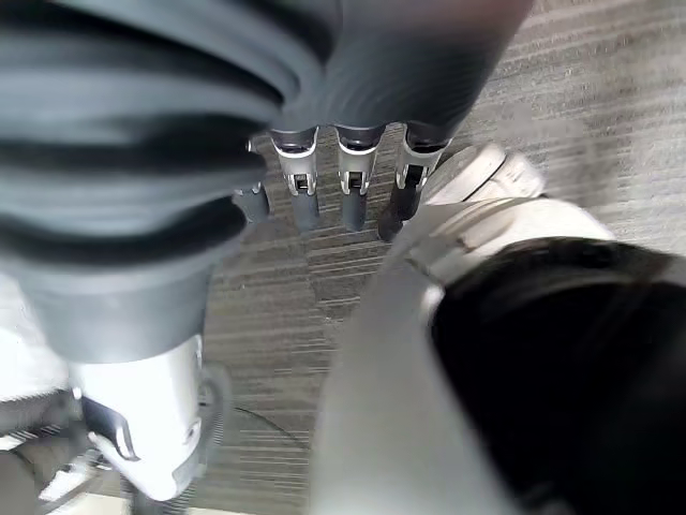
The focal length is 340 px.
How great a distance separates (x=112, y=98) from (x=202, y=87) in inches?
0.45

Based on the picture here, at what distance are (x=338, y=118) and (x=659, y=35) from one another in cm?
61.1

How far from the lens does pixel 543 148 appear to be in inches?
19.90

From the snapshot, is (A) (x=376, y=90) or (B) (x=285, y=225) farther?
(B) (x=285, y=225)

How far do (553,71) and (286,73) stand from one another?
1.919 feet

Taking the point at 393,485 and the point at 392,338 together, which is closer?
the point at 393,485

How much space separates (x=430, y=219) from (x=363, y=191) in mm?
45

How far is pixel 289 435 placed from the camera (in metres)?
0.83

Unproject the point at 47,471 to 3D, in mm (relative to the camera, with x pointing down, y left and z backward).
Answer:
(167, 237, -287)

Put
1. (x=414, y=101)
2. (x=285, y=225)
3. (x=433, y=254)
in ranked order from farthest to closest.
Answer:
1. (x=285, y=225)
2. (x=433, y=254)
3. (x=414, y=101)

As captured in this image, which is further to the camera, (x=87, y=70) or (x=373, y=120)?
(x=373, y=120)

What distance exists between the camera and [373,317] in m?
0.15

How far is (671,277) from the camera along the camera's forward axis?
0.10 m

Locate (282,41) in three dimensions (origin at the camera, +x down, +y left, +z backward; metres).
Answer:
(-0.035, 0.006, -0.051)

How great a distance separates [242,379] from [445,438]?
2.600 ft

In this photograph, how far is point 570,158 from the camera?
0.50 metres

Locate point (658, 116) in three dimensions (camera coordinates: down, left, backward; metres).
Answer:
(-0.218, -0.457, -0.455)

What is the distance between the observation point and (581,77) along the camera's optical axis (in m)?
0.47

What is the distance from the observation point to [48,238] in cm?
5.1

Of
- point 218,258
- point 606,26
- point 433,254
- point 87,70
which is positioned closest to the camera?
point 87,70

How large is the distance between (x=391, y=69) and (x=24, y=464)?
0.43 metres

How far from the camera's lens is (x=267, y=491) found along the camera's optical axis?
3.013 feet

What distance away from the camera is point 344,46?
6.6 centimetres
